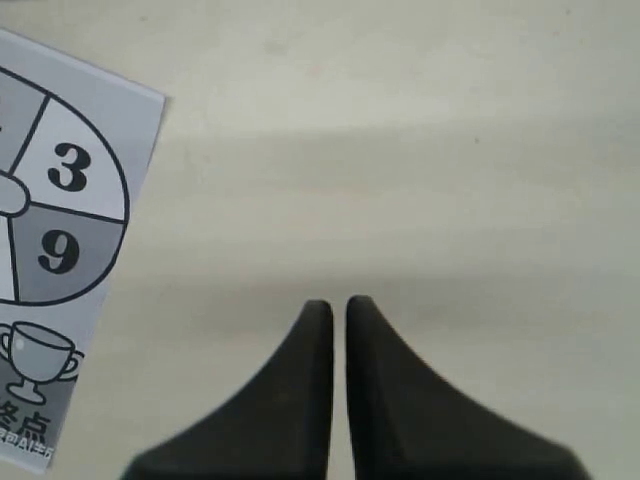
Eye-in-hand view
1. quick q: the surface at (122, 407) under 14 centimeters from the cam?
No.
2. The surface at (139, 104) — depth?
23.1 centimeters.
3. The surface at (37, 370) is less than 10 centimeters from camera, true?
No.
